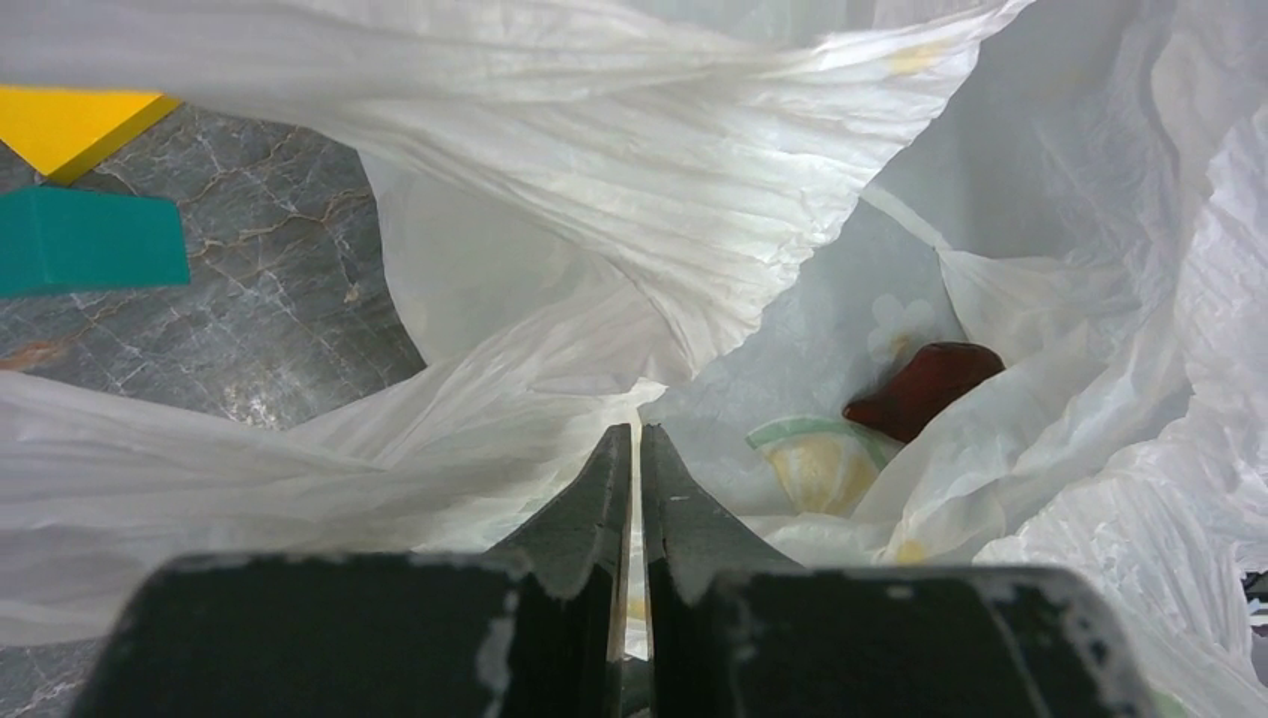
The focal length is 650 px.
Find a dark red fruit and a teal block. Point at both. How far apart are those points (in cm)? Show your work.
Dark red fruit: pixel (953, 365), depth ~ 26.9 cm
Teal block: pixel (85, 240), depth ~ 17.2 cm
Difference across the image ~ 28.0 cm
Depth difference = 26.9 - 17.2 = 9.7 cm
Distance = sqrt(difference across the image**2 + depth difference**2) = sqrt(28.0**2 + 9.7**2) = 29.6 cm
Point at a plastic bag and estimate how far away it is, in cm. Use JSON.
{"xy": [631, 156], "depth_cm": 9.1}
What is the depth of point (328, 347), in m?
0.210
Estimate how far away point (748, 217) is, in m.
0.100
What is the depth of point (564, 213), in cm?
9.3
